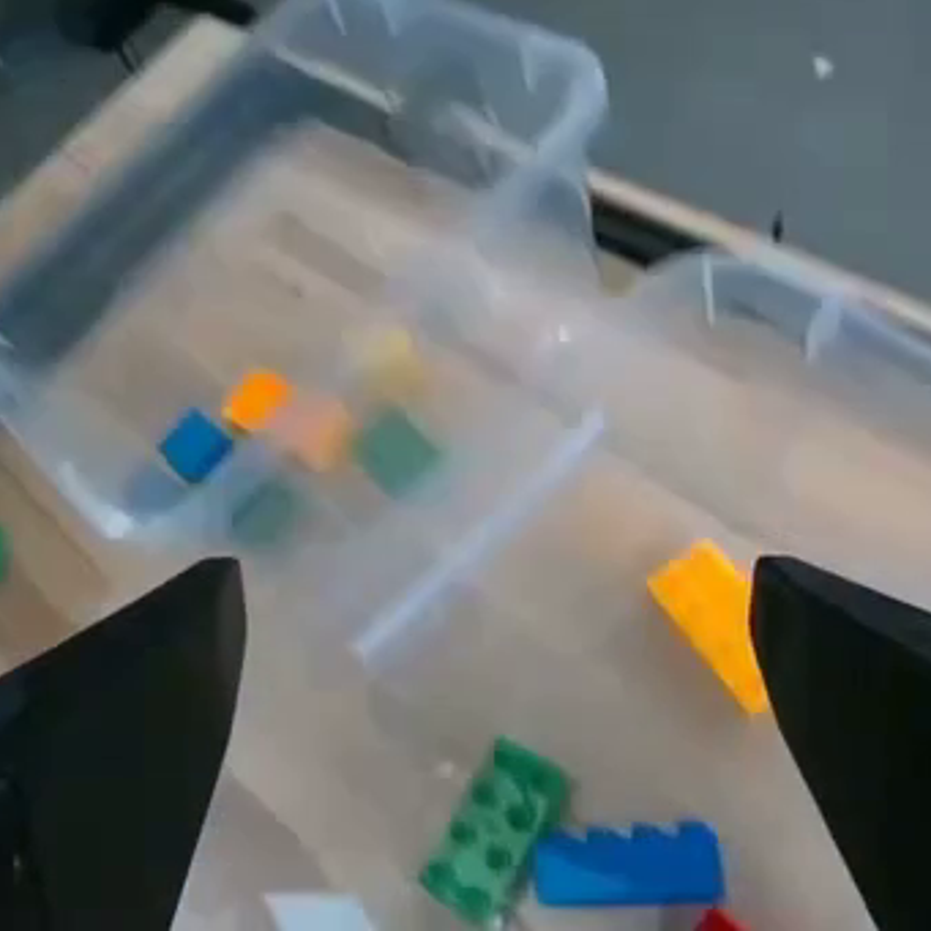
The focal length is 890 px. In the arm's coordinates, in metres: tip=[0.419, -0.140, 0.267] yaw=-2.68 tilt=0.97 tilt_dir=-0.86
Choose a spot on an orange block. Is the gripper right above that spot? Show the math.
Orange block: pixel (708, 618)
Where the gripper would land: (693, 856)
Offset right in the picture ≈ 0.019 m
Offset up in the picture ≈ 0.087 m
Picture right, in the arm's axes = (cos(yaw), sin(yaw)) = (cos(-2.68), sin(-2.68)) = (-0.895, -0.445)
Picture up, in the arm's axes = (-sin(yaw), cos(yaw)) = (0.445, -0.895)
Move = offset right * picture right + offset up * picture up = 0.019 * (-0.895, -0.445) + 0.087 * (0.445, -0.895) = (0.022, -0.086) m
Target = tip + move = (0.419, -0.140) + (0.022, -0.086) = (0.441, -0.226) m
Distance to move = sqrt(0.022^2 + (-0.086)^2) = 0.089 m
Lined up (within 0.02 m)? 0.089 >= 0.02, so no
